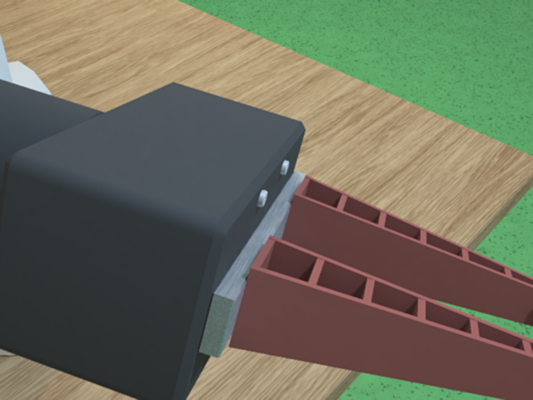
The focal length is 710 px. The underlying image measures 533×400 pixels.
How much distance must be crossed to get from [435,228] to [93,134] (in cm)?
65.5

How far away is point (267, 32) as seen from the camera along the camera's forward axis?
3.067 m

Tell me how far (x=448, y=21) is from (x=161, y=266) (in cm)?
326.7

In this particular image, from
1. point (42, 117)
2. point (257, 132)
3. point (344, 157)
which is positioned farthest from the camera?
point (344, 157)

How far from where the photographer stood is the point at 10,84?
0.763 ft

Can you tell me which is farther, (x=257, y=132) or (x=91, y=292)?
(x=257, y=132)

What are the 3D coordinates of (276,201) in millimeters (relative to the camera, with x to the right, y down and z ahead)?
(3, 0, 242)

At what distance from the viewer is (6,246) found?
0.178m

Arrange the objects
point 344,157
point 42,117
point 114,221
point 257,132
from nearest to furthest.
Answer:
point 114,221, point 42,117, point 257,132, point 344,157

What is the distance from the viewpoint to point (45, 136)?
21.5cm

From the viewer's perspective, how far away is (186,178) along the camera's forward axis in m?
0.185

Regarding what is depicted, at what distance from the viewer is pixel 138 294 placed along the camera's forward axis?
0.174m

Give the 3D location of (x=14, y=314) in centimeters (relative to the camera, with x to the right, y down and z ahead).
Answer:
(-6.6, 3.0, 18.4)

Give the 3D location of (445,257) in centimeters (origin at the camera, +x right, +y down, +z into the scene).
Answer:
(6.0, 1.9, 23.7)

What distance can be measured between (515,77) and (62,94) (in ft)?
7.491

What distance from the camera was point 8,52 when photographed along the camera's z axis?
1077 mm

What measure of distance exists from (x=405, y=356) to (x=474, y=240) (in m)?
0.639

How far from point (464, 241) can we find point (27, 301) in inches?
26.42

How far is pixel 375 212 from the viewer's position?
25.6cm

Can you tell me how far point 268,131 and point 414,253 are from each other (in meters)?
0.065

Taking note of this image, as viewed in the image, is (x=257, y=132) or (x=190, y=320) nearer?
(x=190, y=320)

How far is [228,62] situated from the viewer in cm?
107.4
